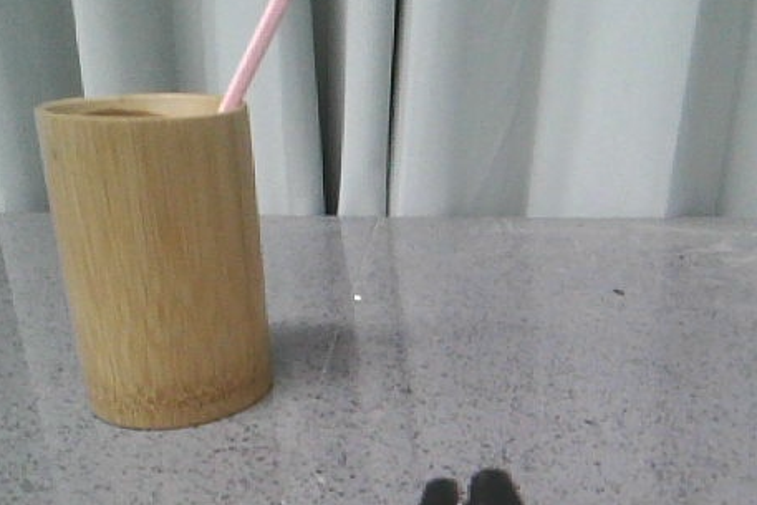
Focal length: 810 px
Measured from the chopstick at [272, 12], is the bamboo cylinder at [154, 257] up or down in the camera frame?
down
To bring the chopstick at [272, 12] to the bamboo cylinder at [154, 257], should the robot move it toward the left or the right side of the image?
left
